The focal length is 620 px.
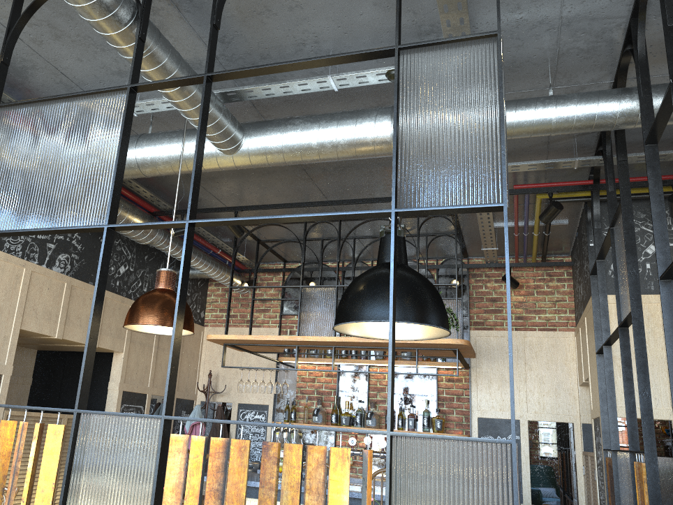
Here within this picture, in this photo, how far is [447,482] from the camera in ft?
5.57

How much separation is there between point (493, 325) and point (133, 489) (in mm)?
5193

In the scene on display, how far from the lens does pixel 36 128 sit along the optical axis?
97.8 inches

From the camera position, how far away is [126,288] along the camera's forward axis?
5.93m

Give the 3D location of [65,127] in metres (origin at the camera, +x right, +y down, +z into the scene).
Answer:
(-1.11, -0.51, 2.44)

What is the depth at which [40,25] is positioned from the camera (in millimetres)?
3056

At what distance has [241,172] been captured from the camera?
482 centimetres

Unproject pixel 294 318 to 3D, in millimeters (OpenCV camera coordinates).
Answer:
(-487, 767, 7201)

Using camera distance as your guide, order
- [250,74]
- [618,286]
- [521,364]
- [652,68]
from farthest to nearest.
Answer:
[521,364], [618,286], [652,68], [250,74]

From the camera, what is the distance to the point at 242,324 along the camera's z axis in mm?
7360

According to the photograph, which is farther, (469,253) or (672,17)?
(469,253)

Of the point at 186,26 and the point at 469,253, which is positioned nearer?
the point at 186,26

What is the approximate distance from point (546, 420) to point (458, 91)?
499 centimetres

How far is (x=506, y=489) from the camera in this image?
5.43ft

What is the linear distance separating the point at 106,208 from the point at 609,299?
12.7 ft

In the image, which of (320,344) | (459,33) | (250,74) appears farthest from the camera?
(320,344)

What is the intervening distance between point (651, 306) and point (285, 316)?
3.86 meters

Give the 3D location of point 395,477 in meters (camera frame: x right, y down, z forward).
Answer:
(0.16, 0.62, 1.73)

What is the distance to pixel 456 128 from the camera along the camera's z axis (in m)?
1.98

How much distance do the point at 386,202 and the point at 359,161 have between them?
465 millimetres

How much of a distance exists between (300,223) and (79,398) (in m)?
4.05

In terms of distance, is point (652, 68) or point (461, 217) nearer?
point (652, 68)

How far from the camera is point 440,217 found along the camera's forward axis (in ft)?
18.6
